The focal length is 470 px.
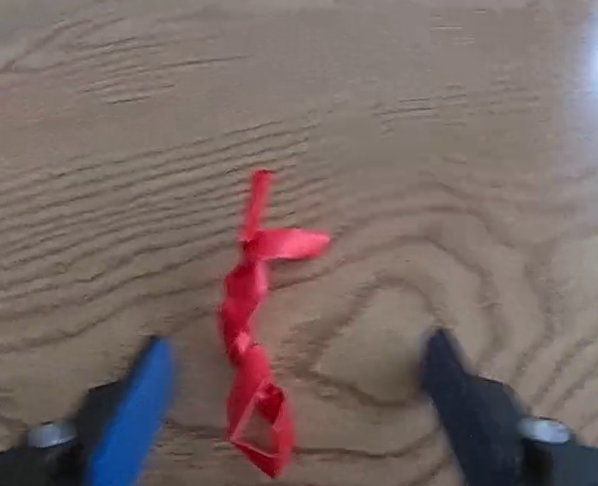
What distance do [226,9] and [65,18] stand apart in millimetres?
101

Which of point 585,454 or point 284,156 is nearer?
point 585,454

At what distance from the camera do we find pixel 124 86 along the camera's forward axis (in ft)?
0.63

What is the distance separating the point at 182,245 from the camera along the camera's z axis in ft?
0.49

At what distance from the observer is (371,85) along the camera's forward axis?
0.617 feet

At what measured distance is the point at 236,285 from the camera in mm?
127

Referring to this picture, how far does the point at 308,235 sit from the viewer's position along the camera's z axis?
14.2 cm

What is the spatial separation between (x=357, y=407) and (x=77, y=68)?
0.646ft

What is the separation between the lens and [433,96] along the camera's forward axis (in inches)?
7.28

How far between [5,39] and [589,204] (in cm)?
31.8

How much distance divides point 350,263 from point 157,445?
0.08m

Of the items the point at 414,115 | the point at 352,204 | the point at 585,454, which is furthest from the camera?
the point at 414,115

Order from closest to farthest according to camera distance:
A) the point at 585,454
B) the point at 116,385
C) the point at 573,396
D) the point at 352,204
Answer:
the point at 585,454, the point at 116,385, the point at 573,396, the point at 352,204

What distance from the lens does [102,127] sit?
0.584ft

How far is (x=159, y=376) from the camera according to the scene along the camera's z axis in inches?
4.08

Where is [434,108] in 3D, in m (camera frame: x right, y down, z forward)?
(0.056, -0.055, 0.181)

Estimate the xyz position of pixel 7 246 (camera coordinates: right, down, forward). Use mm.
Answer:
(-108, 2, 149)

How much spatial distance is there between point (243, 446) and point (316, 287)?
0.05m

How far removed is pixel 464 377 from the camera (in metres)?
0.10

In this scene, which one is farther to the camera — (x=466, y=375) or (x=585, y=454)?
(x=466, y=375)

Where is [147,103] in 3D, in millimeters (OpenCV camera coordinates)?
(-64, -59, 185)

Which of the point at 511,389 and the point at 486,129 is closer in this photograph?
the point at 511,389

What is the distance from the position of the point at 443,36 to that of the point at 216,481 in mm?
215
